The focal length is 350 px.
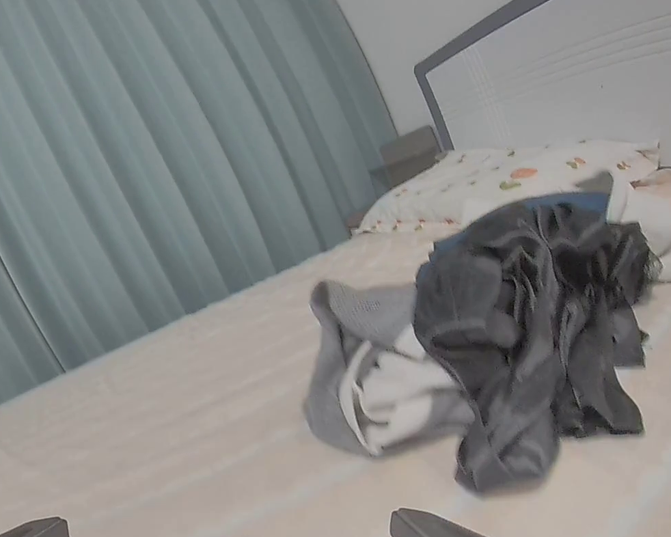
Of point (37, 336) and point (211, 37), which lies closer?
point (37, 336)

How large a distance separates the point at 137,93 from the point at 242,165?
499 millimetres

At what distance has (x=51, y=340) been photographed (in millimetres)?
1109

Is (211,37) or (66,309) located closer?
(66,309)

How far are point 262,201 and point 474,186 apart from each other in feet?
2.833

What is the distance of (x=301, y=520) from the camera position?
0.202 m

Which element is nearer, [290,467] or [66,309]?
[290,467]

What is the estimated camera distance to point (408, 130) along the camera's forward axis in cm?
148.1

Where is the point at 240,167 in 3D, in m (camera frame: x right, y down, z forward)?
(-0.346, -0.401, 1.347)

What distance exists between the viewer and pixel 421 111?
1.353 m

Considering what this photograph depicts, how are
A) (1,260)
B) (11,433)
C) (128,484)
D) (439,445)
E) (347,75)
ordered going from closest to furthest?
(439,445), (128,484), (11,433), (1,260), (347,75)

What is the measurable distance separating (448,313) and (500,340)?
0.126ft

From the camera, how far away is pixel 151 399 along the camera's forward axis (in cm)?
47.6

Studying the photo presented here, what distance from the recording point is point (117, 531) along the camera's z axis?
209 mm

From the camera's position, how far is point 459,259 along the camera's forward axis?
307 mm

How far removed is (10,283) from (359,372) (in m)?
1.504

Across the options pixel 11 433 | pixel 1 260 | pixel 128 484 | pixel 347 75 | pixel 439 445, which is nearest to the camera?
pixel 439 445

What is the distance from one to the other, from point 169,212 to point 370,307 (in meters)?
1.185

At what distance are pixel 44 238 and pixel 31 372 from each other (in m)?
0.592

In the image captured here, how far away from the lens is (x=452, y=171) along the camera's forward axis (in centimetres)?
102.1

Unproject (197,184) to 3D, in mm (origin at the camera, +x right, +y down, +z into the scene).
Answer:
(-506, -337, 1288)

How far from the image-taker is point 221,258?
134.4cm

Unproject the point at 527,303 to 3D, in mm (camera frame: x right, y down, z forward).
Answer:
(148, 21, 269)
